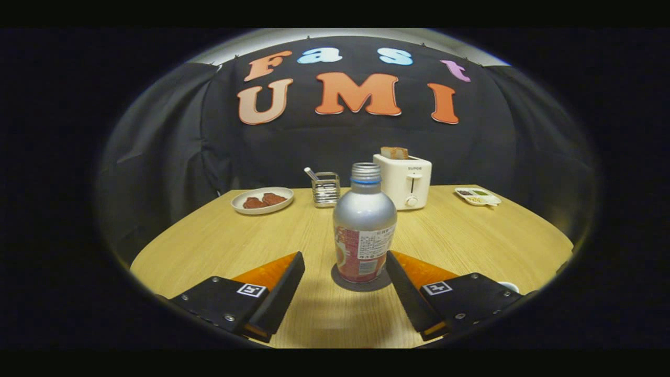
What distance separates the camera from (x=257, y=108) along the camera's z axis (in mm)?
743

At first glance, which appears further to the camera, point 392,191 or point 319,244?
point 392,191

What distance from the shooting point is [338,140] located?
78.1 centimetres

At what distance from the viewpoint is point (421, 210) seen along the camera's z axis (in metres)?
0.46

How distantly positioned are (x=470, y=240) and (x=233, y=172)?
1.19 metres

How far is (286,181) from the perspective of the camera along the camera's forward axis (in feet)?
2.95

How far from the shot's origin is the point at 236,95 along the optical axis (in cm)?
70.6

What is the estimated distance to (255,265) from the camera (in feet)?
0.86

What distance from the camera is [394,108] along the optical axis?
26.46 inches

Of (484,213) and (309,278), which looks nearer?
(309,278)

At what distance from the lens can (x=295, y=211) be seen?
48.2 cm

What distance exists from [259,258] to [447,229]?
0.43 metres

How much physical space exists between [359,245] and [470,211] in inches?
18.10

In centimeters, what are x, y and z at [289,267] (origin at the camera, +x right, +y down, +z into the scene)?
(-3.8, 6.4, 11.9)

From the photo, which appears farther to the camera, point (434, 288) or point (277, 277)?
point (277, 277)

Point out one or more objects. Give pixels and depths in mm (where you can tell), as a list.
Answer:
- dark round coaster (343, 281): 231 mm
- silver bottle (364, 220): 164 mm
- white plate (262, 200): 540 mm
- white toaster (405, 180): 441 mm
- cup (509, 286)
- small divided dish (477, 196): 495 mm

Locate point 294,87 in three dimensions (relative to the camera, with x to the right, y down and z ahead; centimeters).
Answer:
(-22.5, -63.0, 67.9)

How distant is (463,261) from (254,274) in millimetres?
342
